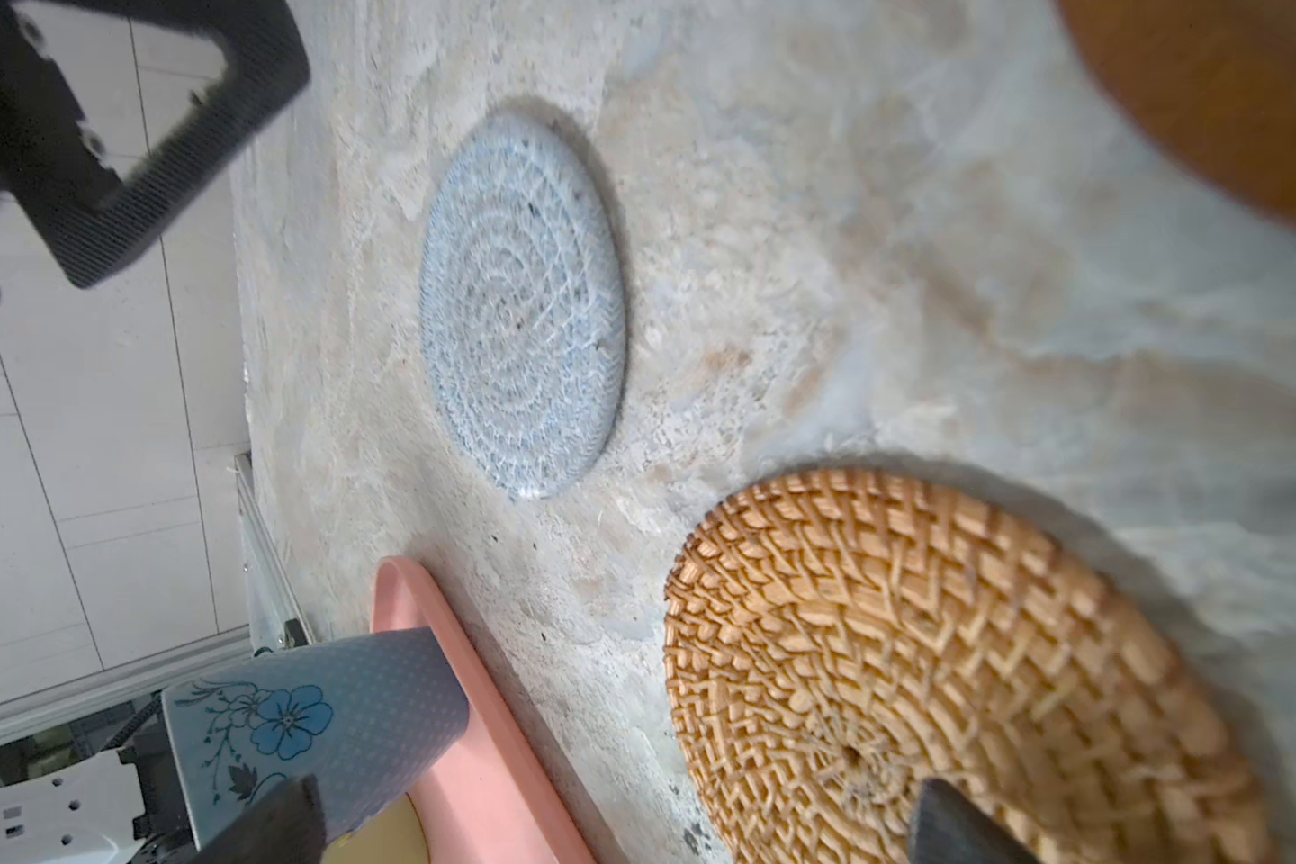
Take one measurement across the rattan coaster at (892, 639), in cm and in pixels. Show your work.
Actual span ≈ 10.2 cm
Edges: (674, 716), (1220, 719)
Apparent span = √((1220 - 674)² + (719 - 716)²) = 546 px
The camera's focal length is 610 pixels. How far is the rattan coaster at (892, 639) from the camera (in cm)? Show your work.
Depth = focal length · actual span / apparent span = 610 · 10.2 / 546 = 11.4 cm
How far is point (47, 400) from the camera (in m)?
0.543
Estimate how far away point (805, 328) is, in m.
0.115
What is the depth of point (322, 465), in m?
0.404
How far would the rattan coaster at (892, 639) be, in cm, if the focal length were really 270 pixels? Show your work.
Depth = focal length · actual span / apparent span = 270 · 10.2 / 546 = 5.0 cm
